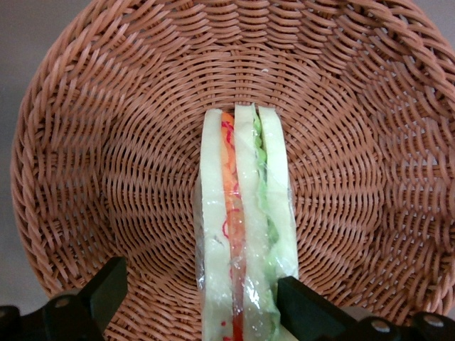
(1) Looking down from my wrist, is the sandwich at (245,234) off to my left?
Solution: no
